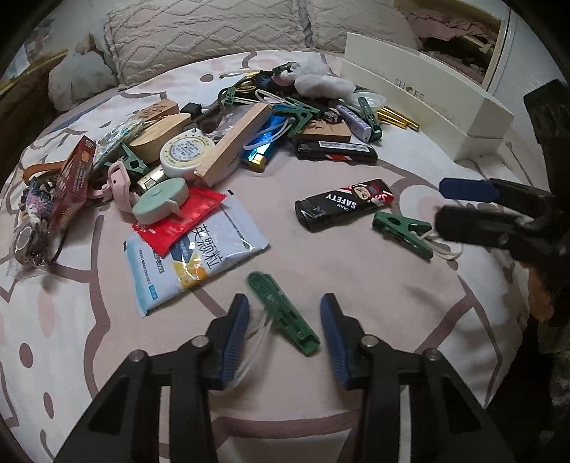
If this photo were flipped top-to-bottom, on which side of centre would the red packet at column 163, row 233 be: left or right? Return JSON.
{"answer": "left"}

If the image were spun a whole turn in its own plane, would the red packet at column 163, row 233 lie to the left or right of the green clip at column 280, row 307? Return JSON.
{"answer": "left"}

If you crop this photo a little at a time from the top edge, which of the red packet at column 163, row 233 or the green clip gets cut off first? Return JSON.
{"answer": "the red packet"}

